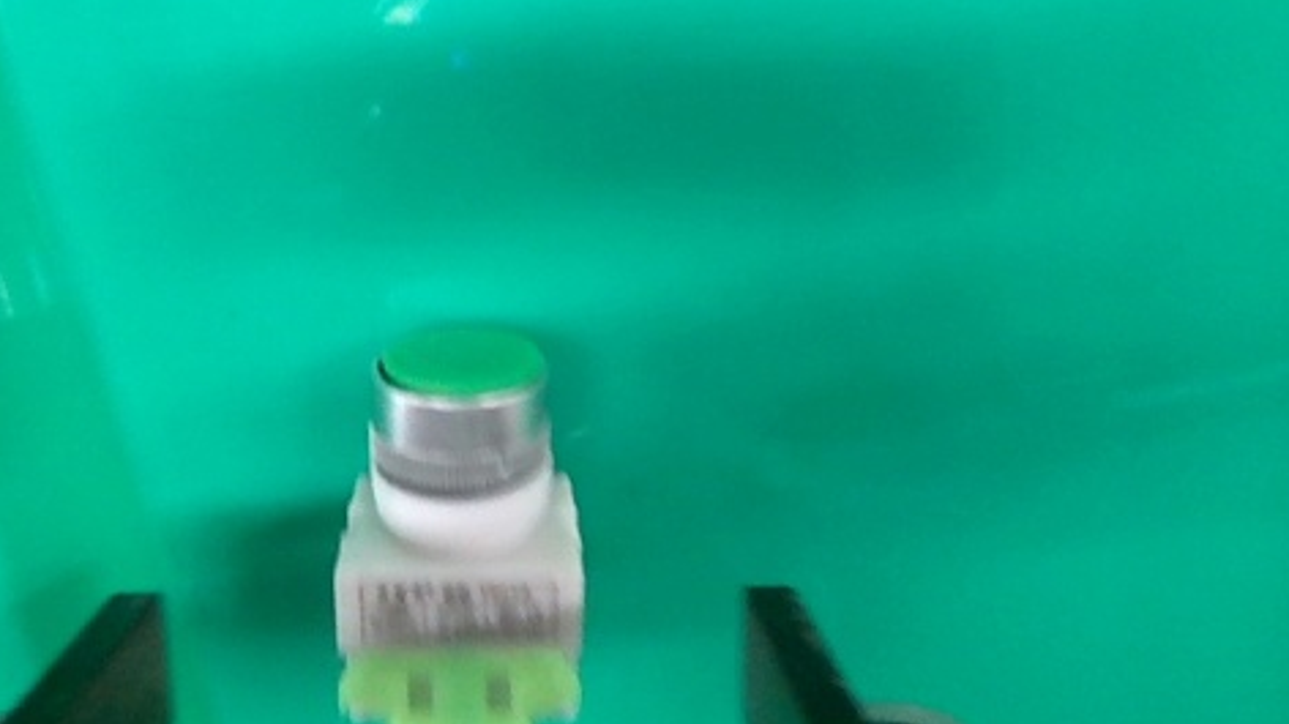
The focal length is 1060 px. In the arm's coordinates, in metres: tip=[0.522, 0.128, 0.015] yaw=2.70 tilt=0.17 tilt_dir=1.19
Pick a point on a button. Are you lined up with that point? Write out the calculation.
Button: at (460, 542)
Where the gripper would land: (457, 666)
Error right in the image ~ 0.001 m
Error up in the image ~ 0.023 m
Image right, in the arm's axes = (cos(yaw), sin(yaw)) = (cos(2.70), sin(2.70)) = (-0.904, 0.427)
Image up, in the arm's axes = (-sin(yaw), cos(yaw)) = (-0.427, -0.904)
Move = error right * image right + error up * image up = 0.001 * (-0.904, 0.427) + 0.023 * (-0.427, -0.904) = (-0.011, -0.020) m
Goal = tip + move = (0.522, 0.128) + (-0.011, -0.020) = (0.511, 0.108) m
Distance to move = sqrt((-0.011)**2 + (-0.020)**2) = 0.023 m
Lined up (within 0.02 m)? 0.023 >= 0.02, so no
